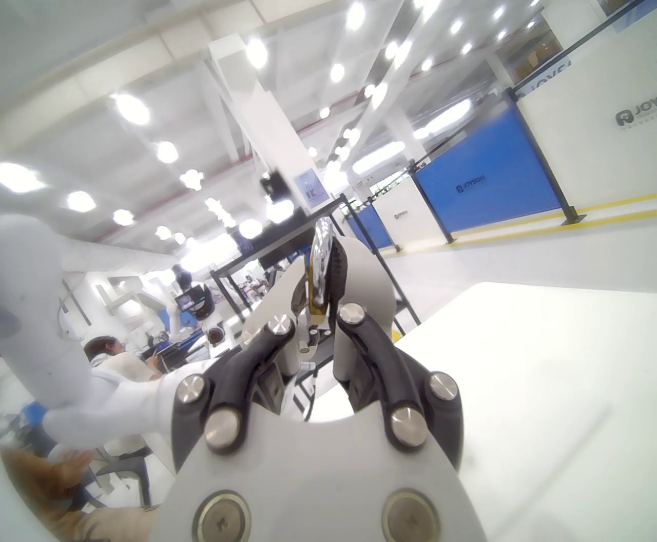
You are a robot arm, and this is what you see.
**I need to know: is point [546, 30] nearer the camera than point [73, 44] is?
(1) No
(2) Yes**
(1) No

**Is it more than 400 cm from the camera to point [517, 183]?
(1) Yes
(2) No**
(2) No

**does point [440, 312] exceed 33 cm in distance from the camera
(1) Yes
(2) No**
(1) Yes

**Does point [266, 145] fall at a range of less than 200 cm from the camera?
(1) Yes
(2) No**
(2) No

